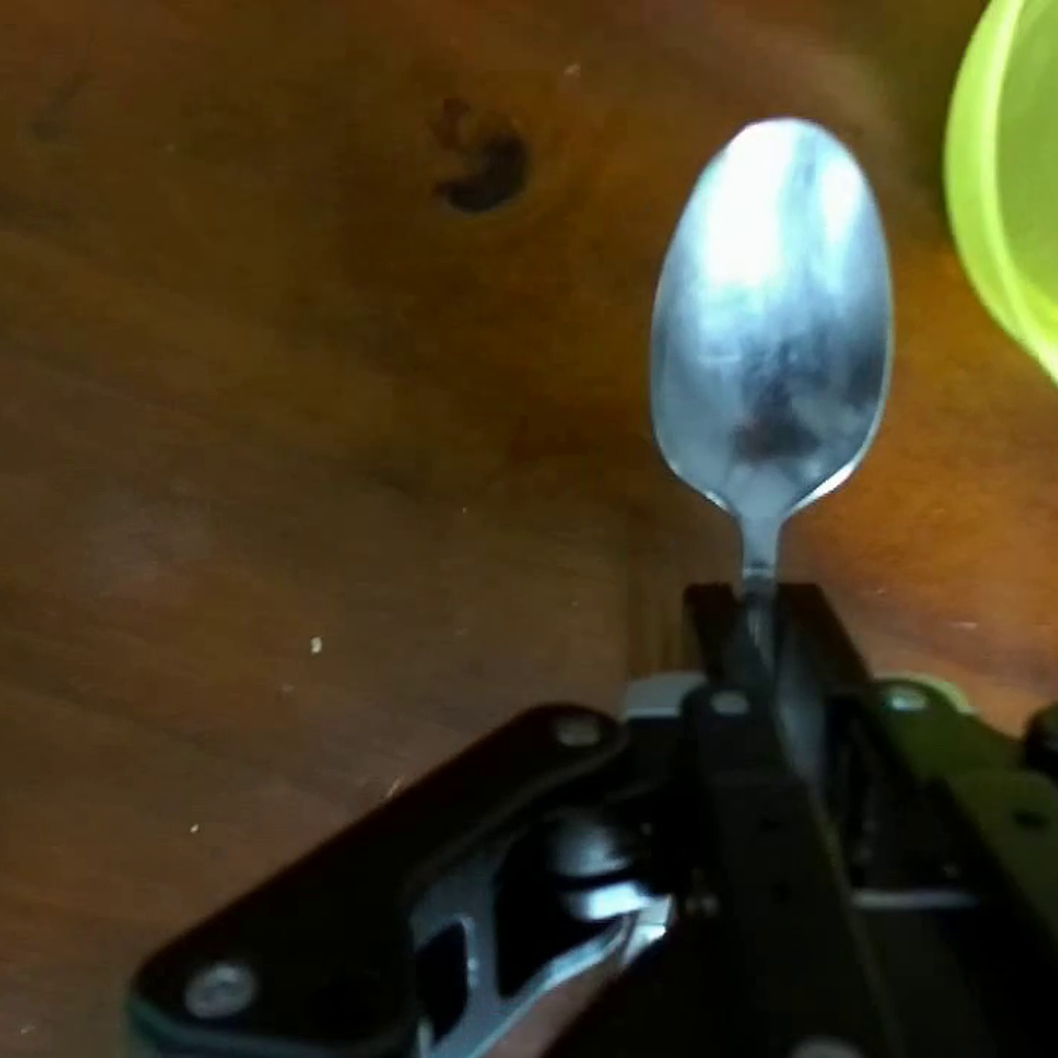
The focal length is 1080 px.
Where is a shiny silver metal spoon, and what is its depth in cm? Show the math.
Location: (769, 340)
Edge pixels: (771, 121), (771, 594)
Apparent size = 594 - 121 = 473 px
Actual size: about 6.9 cm
Depth = focal length * actual size / apparent size = 1080 * 6.9 / 473 = 15.8 cm
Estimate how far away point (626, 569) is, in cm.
24.2
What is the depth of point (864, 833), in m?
0.128
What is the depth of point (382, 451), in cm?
23.2
